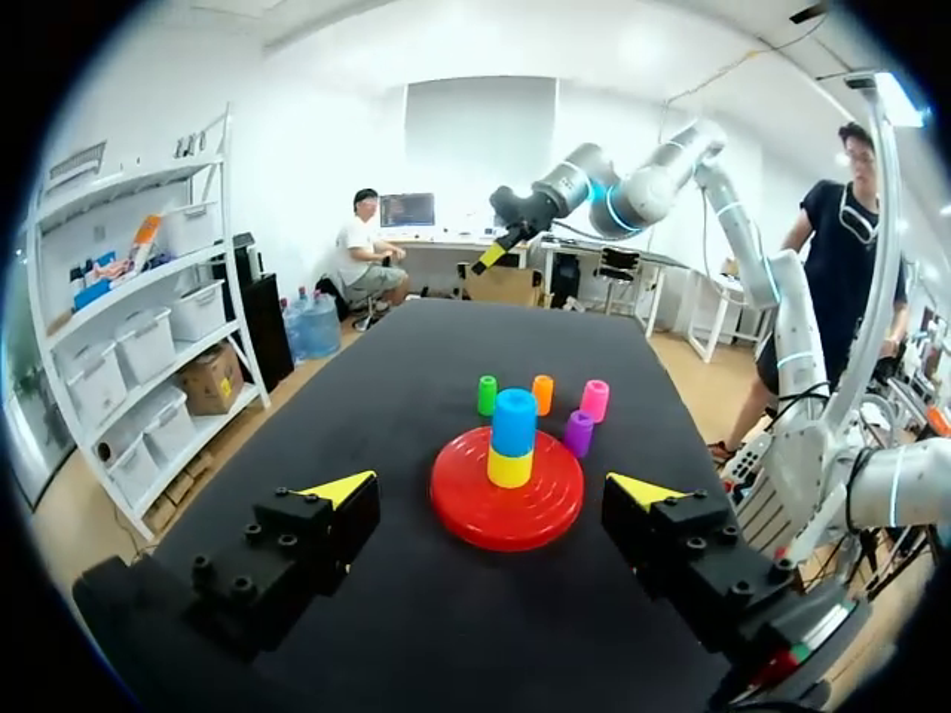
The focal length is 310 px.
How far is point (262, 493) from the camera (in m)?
0.279
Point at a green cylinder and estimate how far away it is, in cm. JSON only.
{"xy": [486, 385], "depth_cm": 43.6}
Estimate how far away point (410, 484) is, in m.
0.331
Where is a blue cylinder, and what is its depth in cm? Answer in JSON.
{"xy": [516, 409], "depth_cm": 27.0}
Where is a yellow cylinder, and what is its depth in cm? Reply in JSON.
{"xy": [510, 474], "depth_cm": 29.9}
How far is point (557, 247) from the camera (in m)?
2.215
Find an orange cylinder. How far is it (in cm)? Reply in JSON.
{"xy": [543, 386], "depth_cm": 43.7}
